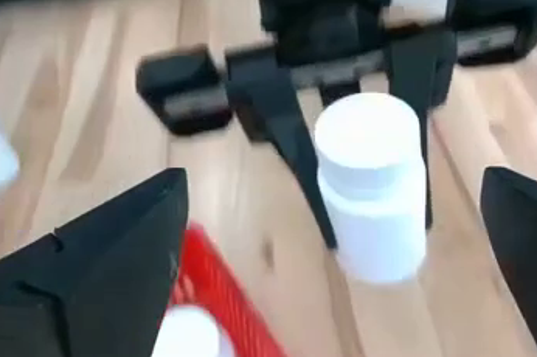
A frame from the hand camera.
Would you say the red basket at [207, 289] or the bottle at [367, 137] is farther from the camera?
When the red basket at [207, 289] and the bottle at [367, 137] are compared by camera distance, the farther is the red basket.
What's the actual width across the bottle at [367, 137], in centimetres?
The real-world width of the bottle at [367, 137] is close to 3.6 centimetres.
